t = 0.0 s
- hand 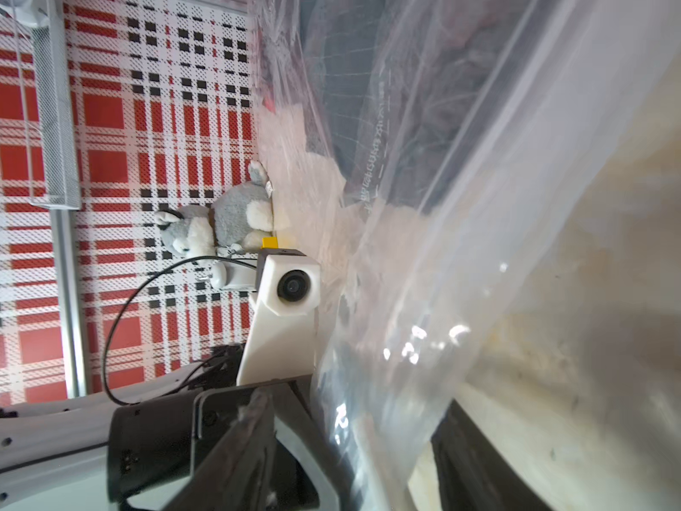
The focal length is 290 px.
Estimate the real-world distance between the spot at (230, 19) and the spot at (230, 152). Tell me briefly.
~31 cm
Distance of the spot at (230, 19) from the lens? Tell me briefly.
About 73 cm.
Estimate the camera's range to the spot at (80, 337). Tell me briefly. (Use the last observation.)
About 65 cm.
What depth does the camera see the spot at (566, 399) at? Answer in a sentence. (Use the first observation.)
It's about 10 cm away.
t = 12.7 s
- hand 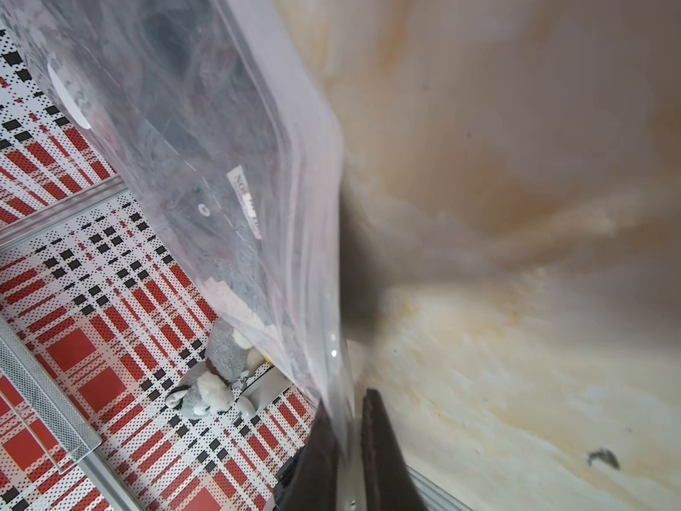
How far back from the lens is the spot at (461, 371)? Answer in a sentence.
The depth is 14 cm.
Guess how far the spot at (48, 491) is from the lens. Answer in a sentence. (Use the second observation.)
The camera is 62 cm from the spot at (48, 491).
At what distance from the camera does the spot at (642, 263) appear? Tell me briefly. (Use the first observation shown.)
8 cm, roughly.
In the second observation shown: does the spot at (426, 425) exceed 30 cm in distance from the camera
no
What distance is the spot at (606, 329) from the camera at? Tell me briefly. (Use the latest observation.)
Depth: 7 cm.
